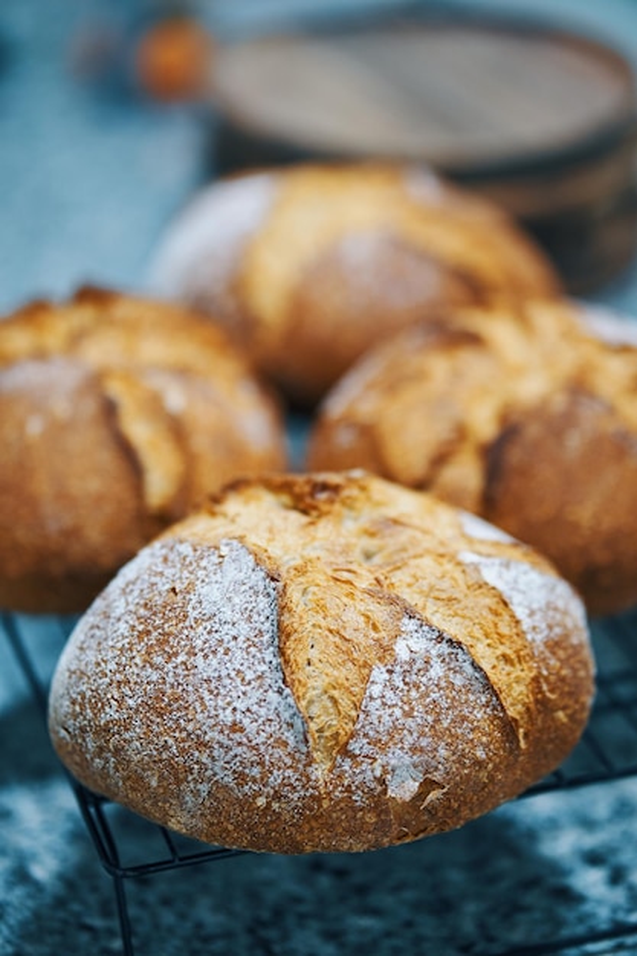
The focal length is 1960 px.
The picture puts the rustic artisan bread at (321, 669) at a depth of 63 cm.
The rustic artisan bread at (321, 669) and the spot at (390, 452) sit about 17 cm from each other.
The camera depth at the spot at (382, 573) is 66 cm.
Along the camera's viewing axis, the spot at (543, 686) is 66 cm out.
